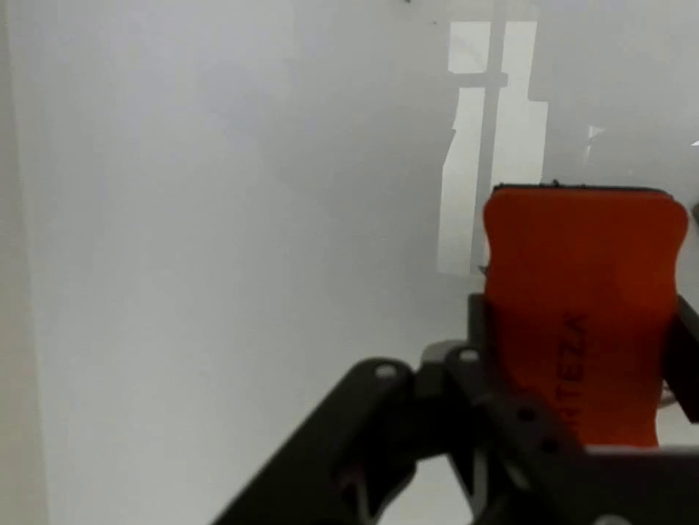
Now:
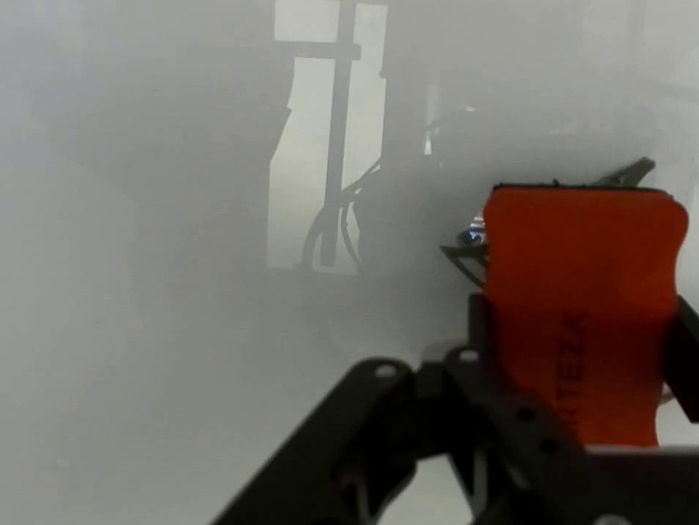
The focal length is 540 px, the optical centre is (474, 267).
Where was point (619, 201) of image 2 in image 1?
moved
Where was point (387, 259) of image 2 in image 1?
[439, 279]
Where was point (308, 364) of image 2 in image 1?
[387, 354]
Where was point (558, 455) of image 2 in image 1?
on the gripper
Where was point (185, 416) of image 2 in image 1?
[308, 385]
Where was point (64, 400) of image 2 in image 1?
[239, 368]
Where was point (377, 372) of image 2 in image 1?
on the gripper
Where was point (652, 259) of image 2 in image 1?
moved
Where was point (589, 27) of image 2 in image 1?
[588, 99]
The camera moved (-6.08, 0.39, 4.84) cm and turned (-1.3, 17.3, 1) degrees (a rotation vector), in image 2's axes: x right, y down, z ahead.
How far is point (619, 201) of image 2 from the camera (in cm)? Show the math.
Match in image 1: it moved, so can't triangulate
Depth by eye: about 14.5 cm
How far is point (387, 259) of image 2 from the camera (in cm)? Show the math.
Match in image 1: (439, 279)
Lens distortion: small
Corrected for the turn = (439, 279) rotated by (1.3, -17.3, -1) degrees = (267, 269)
Parallax in x = 267 - 387 = -120 px
Pixels from centre = 267 - 474 = -207 px
Depth = (focal length * move right - pixels from centre * move ahead) / parallax = (540 * (-6.08) - (-207) * 4.84) / (-120) = (-3283.2 - (-1001.88)) / (-120) = -2281.32 / (-120) = 19.0 cm
